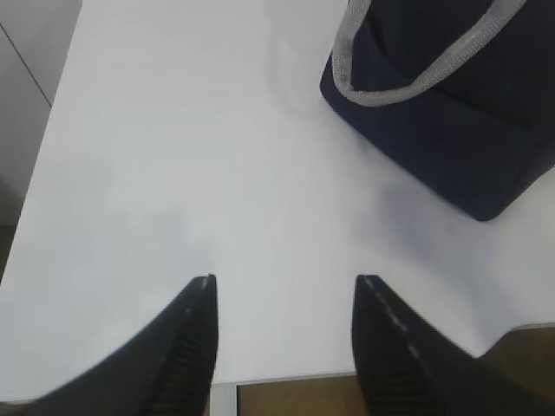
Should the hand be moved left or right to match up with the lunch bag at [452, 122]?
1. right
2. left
1.
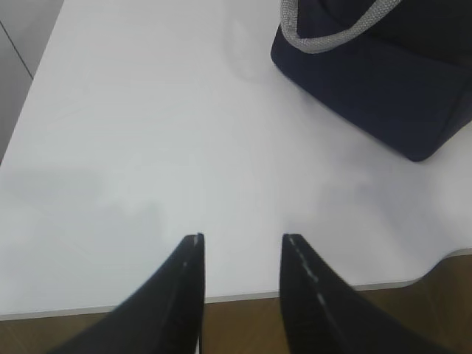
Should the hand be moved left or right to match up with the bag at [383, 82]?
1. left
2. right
2.
